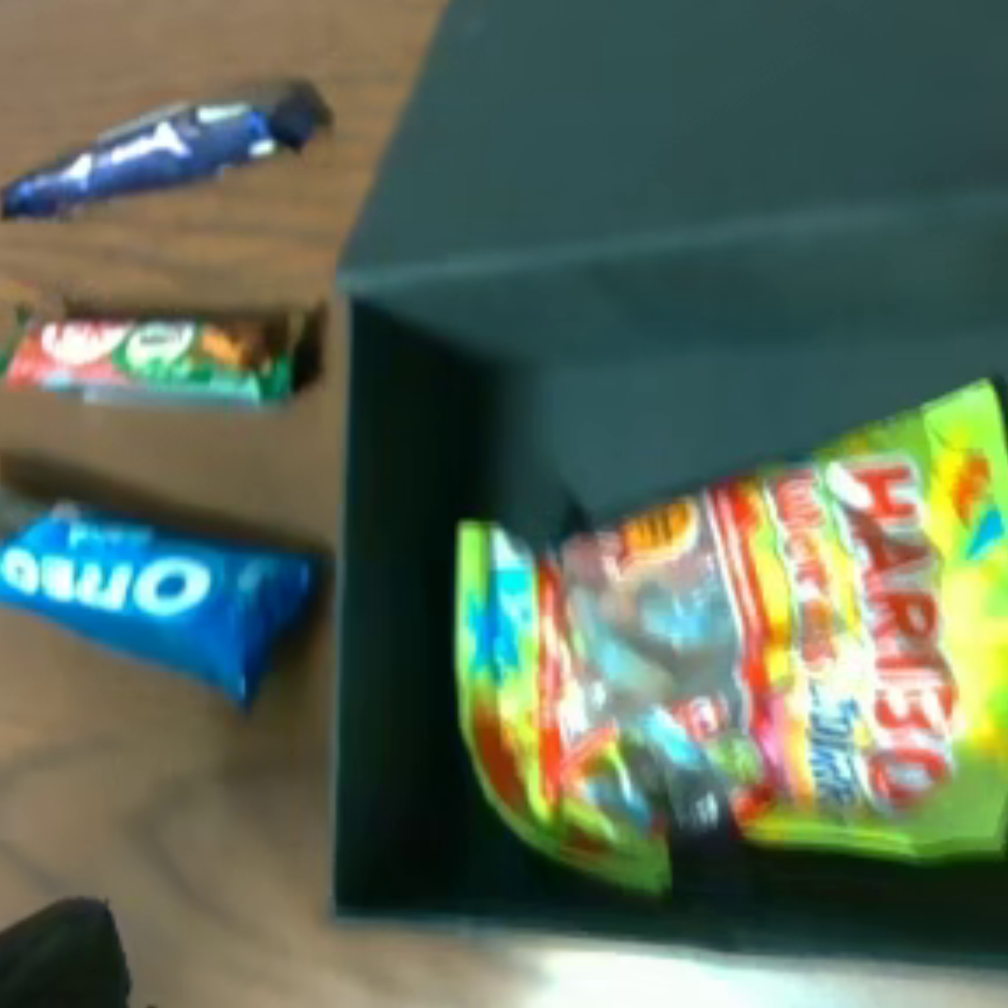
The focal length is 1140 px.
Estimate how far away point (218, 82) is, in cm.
45.7
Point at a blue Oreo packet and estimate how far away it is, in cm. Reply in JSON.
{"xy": [187, 603], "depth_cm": 39.2}
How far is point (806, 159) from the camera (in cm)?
29.7
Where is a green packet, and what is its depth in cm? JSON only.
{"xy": [754, 666], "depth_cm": 32.9}
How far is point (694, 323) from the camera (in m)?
0.35
